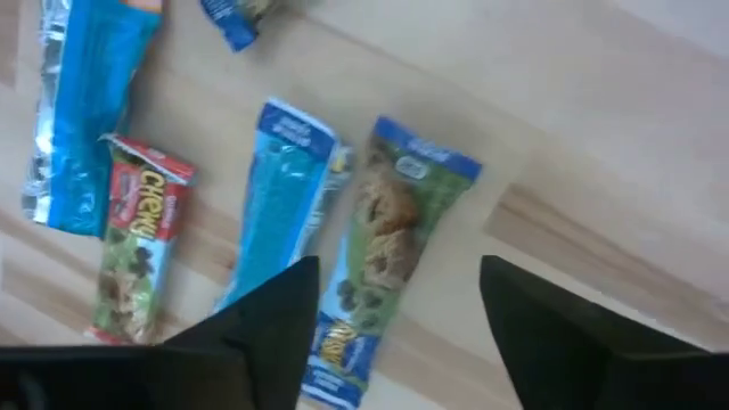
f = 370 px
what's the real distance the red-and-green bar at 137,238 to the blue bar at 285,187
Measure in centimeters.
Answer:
Around 8.0 centimeters, point to point.
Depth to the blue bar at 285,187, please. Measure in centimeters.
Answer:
Depth: 14.8 centimeters.
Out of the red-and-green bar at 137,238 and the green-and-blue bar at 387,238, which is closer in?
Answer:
Closer: the green-and-blue bar
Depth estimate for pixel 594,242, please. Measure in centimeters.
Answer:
The camera is 14.4 centimeters from pixel 594,242.
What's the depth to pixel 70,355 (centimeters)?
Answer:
Approximately 3.5 centimeters.
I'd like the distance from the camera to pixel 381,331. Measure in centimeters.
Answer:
Roughly 16.6 centimeters from the viewpoint.
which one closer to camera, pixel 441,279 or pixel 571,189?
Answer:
Pixel 571,189 is nearer.
